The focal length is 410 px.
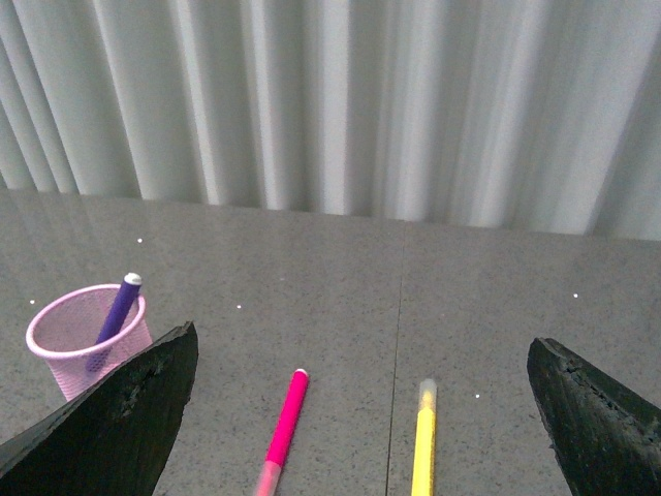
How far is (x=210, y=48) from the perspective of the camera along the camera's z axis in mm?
633

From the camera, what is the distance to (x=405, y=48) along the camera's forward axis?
591 mm

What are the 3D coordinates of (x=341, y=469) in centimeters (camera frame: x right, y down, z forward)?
(0.8, 17.0, 32.2)

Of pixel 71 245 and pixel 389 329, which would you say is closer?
pixel 389 329

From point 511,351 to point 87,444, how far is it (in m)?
0.44

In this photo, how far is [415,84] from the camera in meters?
0.60

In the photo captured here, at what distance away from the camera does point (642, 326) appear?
0.47m

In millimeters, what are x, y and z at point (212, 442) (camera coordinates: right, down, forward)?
(-99, 158, 341)

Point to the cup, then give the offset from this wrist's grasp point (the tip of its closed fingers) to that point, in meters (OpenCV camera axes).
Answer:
[88, 335], offset (-0.232, 0.054, 0.277)

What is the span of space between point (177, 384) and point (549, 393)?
0.269 feet

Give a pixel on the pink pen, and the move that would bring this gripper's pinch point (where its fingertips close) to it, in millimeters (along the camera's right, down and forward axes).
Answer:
(284, 424), offset (-47, 122, 245)

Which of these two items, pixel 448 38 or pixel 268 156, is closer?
pixel 448 38

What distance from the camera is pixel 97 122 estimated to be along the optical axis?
2.406ft

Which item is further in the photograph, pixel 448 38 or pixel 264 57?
pixel 264 57

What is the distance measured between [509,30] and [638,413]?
2.004ft

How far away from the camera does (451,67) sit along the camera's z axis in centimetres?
59.1

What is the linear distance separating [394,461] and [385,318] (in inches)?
6.92

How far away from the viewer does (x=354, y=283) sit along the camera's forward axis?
0.54m

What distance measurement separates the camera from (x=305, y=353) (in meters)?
0.43
